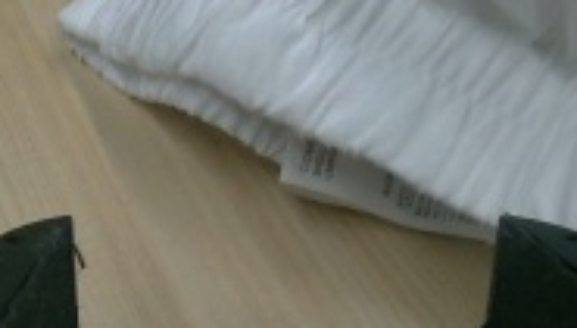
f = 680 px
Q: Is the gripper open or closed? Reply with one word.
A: Open
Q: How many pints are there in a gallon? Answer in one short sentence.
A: There are eight pints in a gallon.
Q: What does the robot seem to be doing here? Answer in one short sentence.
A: It seems to be reaching towards a piece of white fabric, perhaps to pick it up or handle it.
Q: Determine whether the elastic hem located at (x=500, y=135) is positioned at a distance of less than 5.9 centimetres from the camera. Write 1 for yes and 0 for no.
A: 0
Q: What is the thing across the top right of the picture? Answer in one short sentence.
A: It is a piece of white, gathered fabric.
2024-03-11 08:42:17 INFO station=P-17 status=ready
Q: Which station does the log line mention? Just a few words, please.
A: Station P-17
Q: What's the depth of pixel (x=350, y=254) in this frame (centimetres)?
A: That's 15.5 centimetres.
